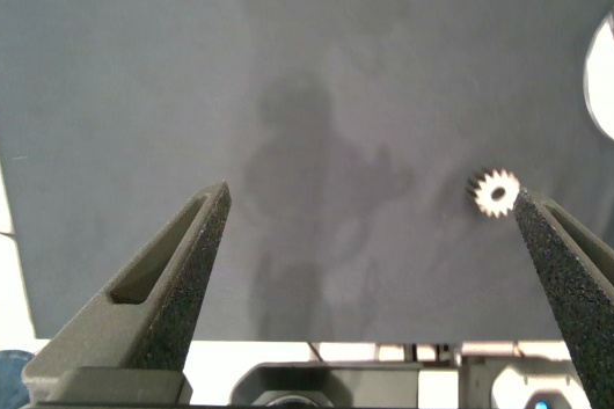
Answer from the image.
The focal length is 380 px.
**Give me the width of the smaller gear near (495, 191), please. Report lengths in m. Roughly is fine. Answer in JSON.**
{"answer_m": 0.04}

